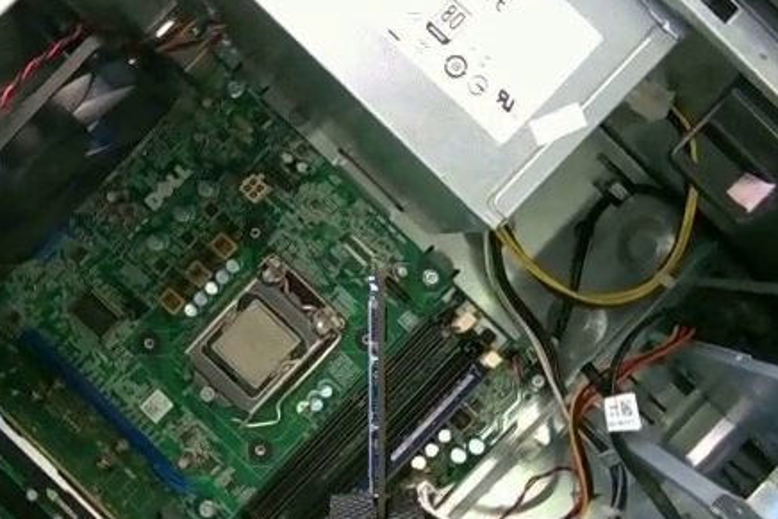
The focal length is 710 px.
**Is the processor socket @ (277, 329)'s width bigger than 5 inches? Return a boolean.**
False

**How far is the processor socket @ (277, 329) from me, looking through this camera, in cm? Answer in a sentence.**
The depth of the processor socket @ (277, 329) is 33.8 centimeters.

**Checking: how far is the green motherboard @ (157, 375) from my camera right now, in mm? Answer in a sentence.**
The z-distance from the camera to the green motherboard @ (157, 375) is 345 millimeters.

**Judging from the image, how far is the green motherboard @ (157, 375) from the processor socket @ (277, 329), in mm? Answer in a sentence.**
The processor socket @ (277, 329) lies at a distance from the green motherboard @ (157, 375) of about 64 millimeters.

